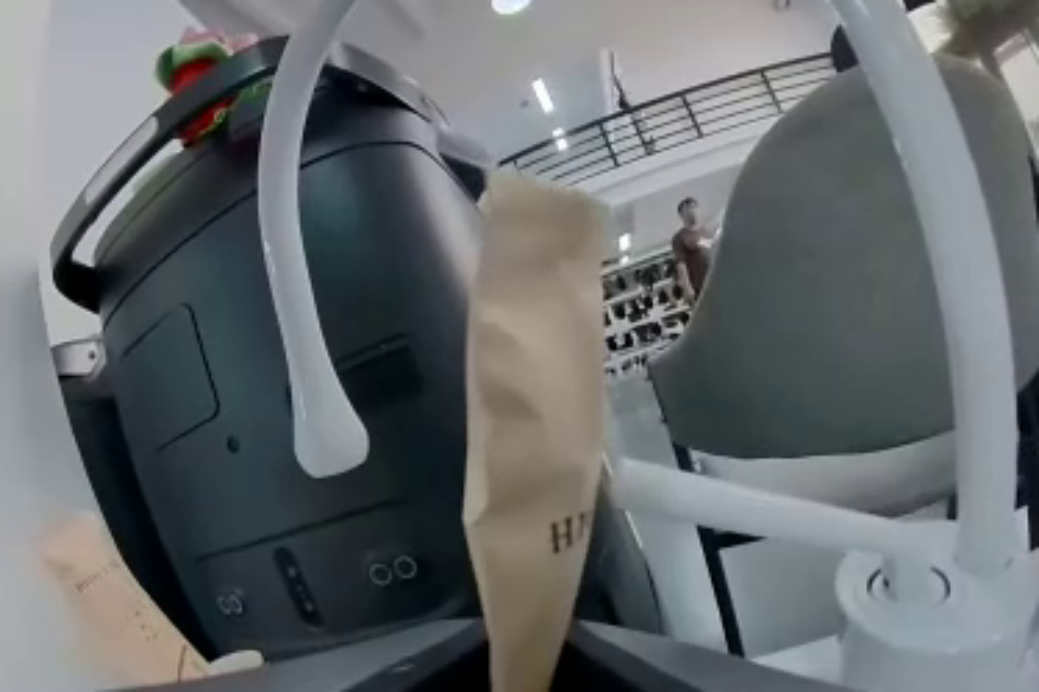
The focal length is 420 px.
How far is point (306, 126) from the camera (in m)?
0.317
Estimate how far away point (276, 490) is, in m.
0.350
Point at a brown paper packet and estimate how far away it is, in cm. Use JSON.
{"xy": [540, 304], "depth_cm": 7.7}
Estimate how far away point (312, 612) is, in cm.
36.8
